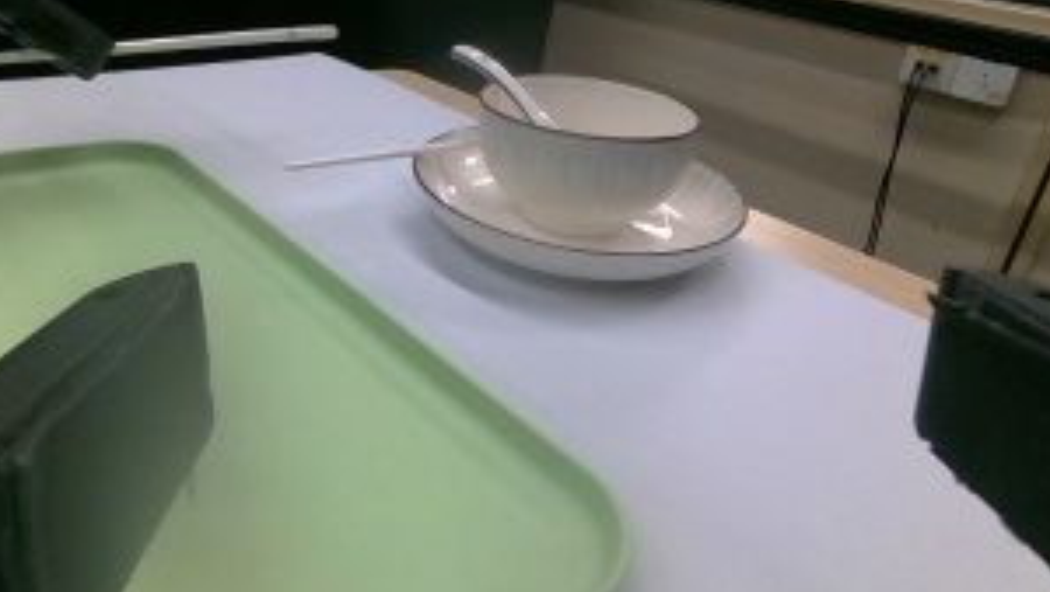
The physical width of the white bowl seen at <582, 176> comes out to 10.1 cm.
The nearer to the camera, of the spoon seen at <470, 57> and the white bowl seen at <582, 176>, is the white bowl.
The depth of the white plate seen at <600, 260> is 34.3 cm.
